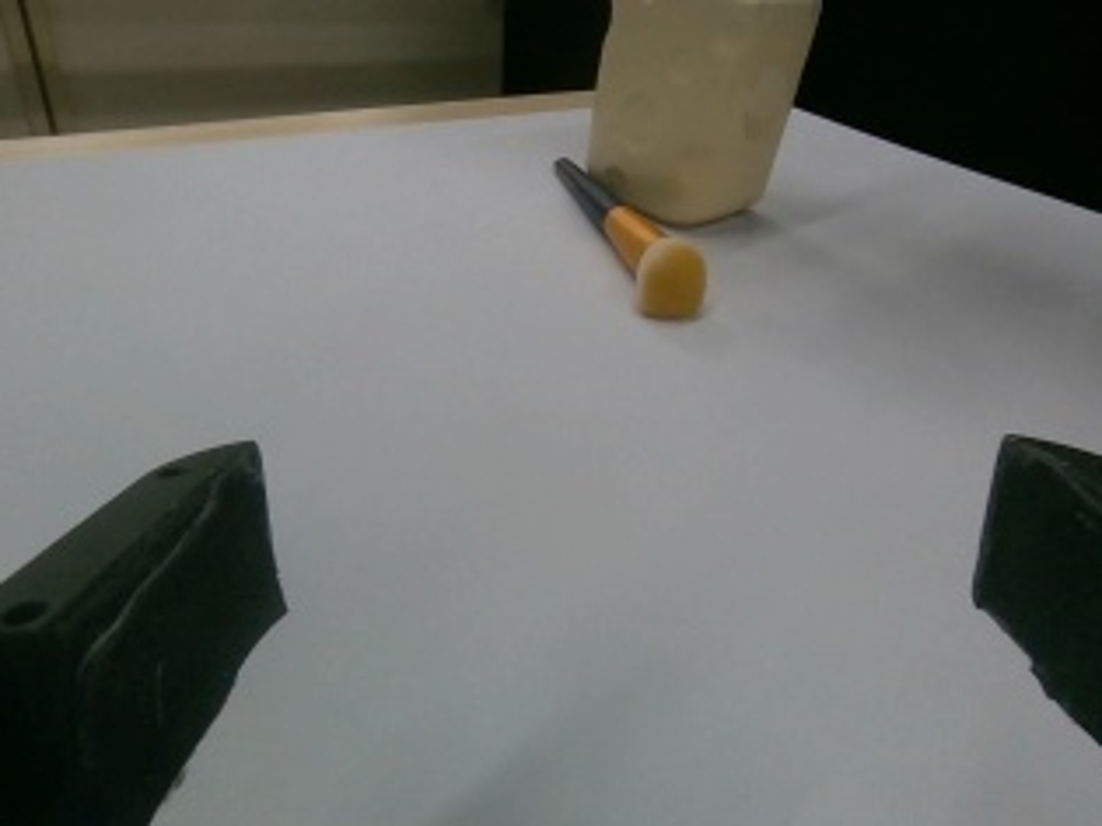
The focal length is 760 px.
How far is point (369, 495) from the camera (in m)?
0.21
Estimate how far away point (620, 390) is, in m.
0.27
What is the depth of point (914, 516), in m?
0.23
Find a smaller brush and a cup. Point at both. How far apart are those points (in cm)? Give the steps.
Smaller brush: pixel (634, 243), depth ≈ 33.5 cm
Cup: pixel (697, 96), depth ≈ 34.9 cm
Gap across the image ≈ 7.8 cm
Depth gap = 34.9 − 33.5 = 1.4 cm
Straight-line distance = √(gap across the image² + depth gap²) = √(7.8² + 1.4²) = 7.9 cm
